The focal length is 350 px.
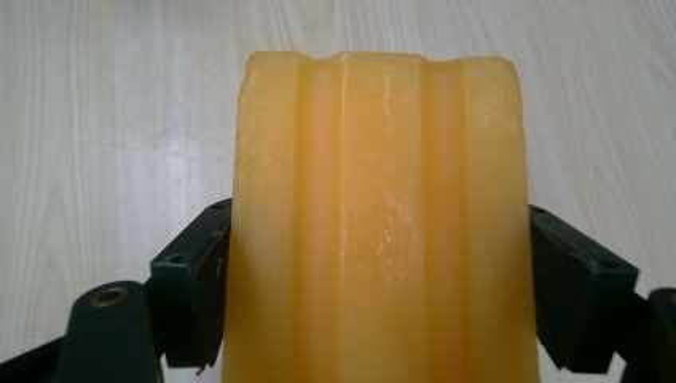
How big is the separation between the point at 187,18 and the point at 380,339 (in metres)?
0.26

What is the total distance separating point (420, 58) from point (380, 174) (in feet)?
0.10

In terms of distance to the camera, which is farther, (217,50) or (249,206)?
(217,50)

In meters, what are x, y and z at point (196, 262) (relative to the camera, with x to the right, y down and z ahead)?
(-0.026, 0.013, 0.064)

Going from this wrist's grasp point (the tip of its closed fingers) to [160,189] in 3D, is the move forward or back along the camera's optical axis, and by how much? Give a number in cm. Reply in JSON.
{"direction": "forward", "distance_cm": 10.6}

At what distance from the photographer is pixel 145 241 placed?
21.1 centimetres

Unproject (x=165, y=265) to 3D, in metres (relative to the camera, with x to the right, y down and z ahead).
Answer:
(-0.031, 0.013, 0.062)

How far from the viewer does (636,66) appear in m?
0.26

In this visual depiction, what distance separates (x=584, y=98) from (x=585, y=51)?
0.127 feet

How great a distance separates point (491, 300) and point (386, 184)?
33mm

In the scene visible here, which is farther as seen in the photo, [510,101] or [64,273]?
[64,273]

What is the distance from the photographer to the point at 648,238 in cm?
23.0

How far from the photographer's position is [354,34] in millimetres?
249

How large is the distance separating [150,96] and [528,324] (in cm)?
24.6

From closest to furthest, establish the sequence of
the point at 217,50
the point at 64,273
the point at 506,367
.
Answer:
the point at 506,367 < the point at 64,273 < the point at 217,50

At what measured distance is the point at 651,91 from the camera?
25.4 centimetres

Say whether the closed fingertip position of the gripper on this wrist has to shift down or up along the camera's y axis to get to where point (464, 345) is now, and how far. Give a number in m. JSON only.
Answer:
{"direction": "down", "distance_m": 0.026}

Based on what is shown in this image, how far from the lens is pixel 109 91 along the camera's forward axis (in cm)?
23.0

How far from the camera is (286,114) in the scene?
79mm

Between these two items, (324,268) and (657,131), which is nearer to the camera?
(324,268)

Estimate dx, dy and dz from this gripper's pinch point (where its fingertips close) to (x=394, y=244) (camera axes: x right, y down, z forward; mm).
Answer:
(3, 5, -39)

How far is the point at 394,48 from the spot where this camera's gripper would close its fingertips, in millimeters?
177

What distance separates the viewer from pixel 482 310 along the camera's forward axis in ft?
0.24

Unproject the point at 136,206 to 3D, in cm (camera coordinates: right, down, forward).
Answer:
(-12.5, 1.0, 21.5)

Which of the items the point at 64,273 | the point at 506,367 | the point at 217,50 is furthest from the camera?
the point at 217,50

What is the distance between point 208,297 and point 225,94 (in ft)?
0.64

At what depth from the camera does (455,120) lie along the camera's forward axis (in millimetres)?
79
